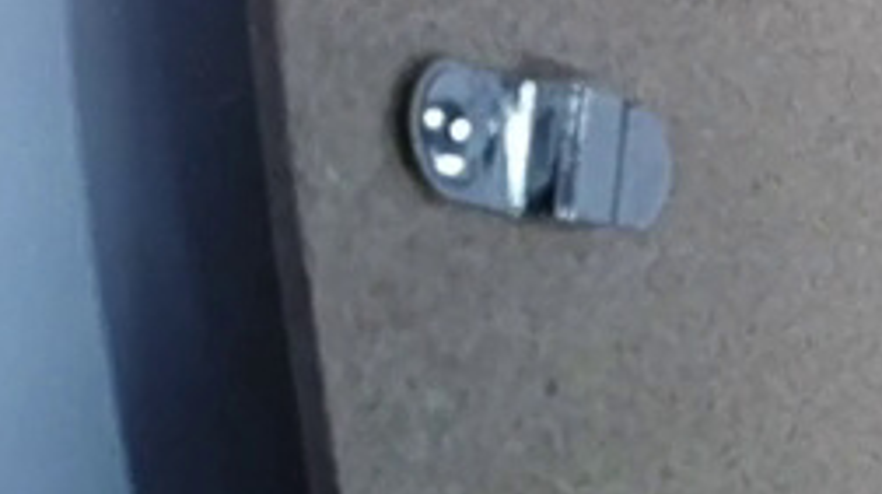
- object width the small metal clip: 1 centimeter
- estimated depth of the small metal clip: 9 centimeters
